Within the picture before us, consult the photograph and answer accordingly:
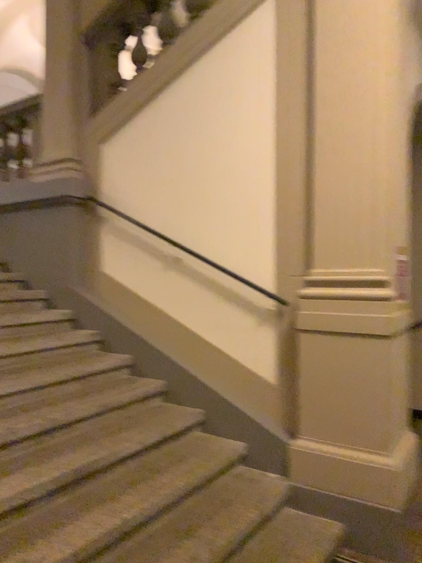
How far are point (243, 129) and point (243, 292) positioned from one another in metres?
1.08

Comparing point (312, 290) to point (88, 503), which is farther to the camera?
point (312, 290)

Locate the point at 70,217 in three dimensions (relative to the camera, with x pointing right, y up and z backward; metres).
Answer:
(-1.18, 0.49, -3.96)

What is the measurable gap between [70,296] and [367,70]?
274 centimetres

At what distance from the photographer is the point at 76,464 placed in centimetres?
232

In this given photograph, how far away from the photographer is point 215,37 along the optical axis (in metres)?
3.20

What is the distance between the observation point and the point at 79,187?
3943 millimetres

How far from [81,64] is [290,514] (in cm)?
375

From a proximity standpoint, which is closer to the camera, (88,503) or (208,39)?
(88,503)

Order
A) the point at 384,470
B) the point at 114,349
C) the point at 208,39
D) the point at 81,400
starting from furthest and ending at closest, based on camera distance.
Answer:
the point at 114,349
the point at 208,39
the point at 81,400
the point at 384,470

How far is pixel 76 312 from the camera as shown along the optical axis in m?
3.76

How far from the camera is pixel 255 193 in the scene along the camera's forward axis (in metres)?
3.09

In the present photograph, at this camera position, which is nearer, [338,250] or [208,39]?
[338,250]

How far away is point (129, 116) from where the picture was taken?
3.72m

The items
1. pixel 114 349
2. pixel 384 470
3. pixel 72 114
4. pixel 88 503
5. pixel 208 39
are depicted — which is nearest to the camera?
pixel 88 503

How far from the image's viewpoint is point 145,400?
3.05 meters

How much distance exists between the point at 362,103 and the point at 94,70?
2378mm

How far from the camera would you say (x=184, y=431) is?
292cm

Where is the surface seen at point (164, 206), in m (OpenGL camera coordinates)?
(-0.34, 0.51, -3.50)

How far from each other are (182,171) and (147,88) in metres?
0.75

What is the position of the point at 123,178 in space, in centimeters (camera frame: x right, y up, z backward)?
(-70, 78, -377)

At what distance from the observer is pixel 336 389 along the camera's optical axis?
2613 mm

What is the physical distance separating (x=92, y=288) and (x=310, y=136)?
210cm
